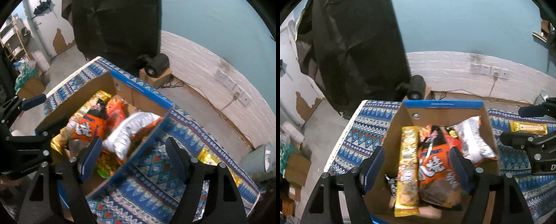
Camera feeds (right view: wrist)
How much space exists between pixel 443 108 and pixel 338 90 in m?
0.576

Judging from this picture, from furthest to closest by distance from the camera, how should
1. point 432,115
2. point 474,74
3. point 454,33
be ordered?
point 474,74, point 454,33, point 432,115

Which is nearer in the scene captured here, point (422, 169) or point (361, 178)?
point (361, 178)

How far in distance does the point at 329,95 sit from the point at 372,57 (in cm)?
35.5

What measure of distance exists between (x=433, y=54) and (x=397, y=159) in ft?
2.497

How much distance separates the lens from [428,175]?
167 mm

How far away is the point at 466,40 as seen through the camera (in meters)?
0.594

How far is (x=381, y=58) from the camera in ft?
1.822

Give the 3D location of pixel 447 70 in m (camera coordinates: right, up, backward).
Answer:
(0.234, 0.333, -0.820)

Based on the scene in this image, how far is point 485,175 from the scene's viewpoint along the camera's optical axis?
0.198ft

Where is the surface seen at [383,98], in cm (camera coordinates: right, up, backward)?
(-21.0, 8.7, -65.8)

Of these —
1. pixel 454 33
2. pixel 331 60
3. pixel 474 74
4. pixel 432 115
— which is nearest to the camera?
pixel 432 115

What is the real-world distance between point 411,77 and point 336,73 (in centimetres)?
61.3

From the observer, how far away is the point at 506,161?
217mm

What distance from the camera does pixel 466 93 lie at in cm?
92.2

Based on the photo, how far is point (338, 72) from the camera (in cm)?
42.1

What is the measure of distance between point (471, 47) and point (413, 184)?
2.731 ft

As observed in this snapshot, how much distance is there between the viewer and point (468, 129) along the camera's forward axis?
212 millimetres

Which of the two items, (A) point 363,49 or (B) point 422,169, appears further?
(A) point 363,49

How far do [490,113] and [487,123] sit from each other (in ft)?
0.471

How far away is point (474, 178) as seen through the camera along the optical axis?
0.205 feet

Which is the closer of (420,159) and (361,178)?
(361,178)

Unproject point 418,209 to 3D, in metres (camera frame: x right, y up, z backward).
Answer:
(0.001, -0.169, -0.138)
